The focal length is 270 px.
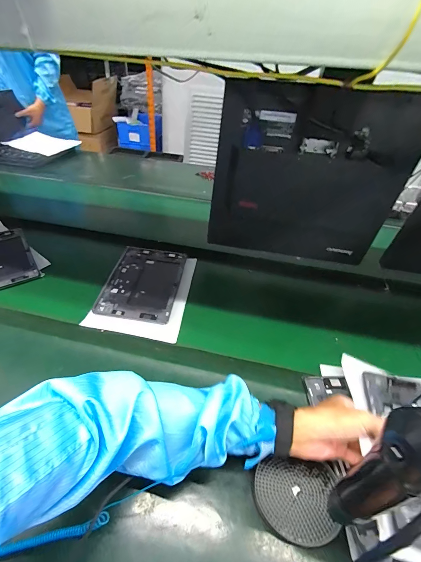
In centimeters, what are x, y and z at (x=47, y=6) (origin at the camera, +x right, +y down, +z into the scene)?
(-14.1, -22.7, 25.3)

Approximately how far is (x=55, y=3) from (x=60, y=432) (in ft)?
1.212

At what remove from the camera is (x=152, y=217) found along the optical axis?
3.265 ft

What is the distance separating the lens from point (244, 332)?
54.7cm

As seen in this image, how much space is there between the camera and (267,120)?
56.8cm

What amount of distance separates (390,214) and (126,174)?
960mm

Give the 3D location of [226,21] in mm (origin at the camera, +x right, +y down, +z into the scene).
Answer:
(9, -194, 242)

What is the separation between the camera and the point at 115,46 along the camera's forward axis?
253 mm

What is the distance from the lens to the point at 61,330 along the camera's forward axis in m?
0.509

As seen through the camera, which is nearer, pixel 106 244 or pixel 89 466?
pixel 89 466

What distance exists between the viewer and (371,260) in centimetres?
69.2

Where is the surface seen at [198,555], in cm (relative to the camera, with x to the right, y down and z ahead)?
(-1.5, 32.8, 28.0)

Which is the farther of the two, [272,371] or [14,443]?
[272,371]

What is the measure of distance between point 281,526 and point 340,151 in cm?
62.0

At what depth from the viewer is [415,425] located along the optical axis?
0.465 ft

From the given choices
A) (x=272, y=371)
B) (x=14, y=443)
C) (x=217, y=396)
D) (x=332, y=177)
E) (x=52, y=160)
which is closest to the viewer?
(x=14, y=443)

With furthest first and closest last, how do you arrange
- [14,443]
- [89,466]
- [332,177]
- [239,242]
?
[239,242], [332,177], [89,466], [14,443]

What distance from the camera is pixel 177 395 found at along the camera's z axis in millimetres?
309

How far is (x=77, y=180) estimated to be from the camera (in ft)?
3.672

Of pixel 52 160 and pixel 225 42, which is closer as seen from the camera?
pixel 225 42

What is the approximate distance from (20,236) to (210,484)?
808 mm

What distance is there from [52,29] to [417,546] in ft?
1.846

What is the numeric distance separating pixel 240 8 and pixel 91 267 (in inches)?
23.24
